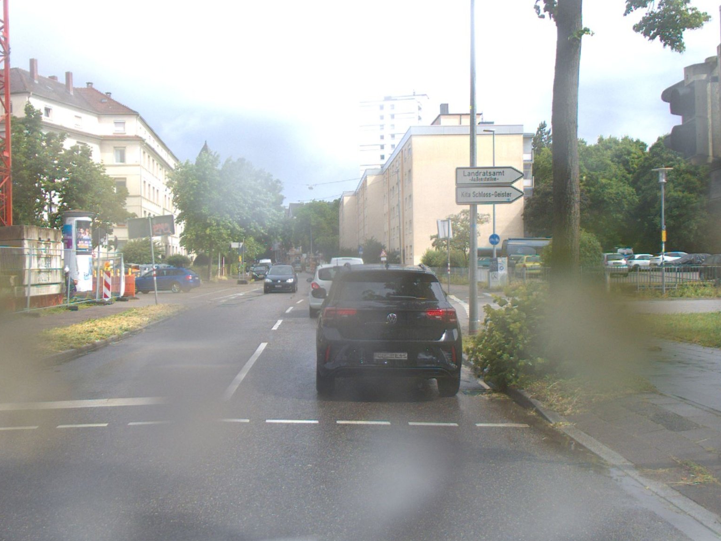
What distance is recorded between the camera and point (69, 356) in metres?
13.7

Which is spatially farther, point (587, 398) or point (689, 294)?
point (689, 294)

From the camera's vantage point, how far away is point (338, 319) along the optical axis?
877cm

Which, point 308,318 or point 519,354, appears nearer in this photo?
point 308,318

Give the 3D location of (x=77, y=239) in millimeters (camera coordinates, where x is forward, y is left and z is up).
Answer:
(37282, 14133, 1470)

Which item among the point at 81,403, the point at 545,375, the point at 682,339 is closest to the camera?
the point at 81,403

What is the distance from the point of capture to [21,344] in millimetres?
14189

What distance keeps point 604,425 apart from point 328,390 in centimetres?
305

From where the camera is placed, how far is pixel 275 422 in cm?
863

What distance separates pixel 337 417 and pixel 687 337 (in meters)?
7.97

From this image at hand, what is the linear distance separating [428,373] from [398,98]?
26.5ft

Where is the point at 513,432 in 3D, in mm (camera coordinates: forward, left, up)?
(9534, -1916, -1928)

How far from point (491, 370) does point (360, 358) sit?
7.15 ft

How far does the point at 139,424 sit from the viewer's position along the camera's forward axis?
7.46m

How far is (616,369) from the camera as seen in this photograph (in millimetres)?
9363

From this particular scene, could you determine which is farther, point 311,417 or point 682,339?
point 682,339

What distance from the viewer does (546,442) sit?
31.1ft

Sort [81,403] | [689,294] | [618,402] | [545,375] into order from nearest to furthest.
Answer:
1. [618,402]
2. [81,403]
3. [545,375]
4. [689,294]

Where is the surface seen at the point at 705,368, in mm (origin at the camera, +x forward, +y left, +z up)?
(9704, -4351, -1180)

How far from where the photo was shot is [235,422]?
7569mm

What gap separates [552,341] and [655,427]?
8.53 feet

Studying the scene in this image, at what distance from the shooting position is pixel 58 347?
13699 mm

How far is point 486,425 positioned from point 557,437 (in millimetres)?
1245
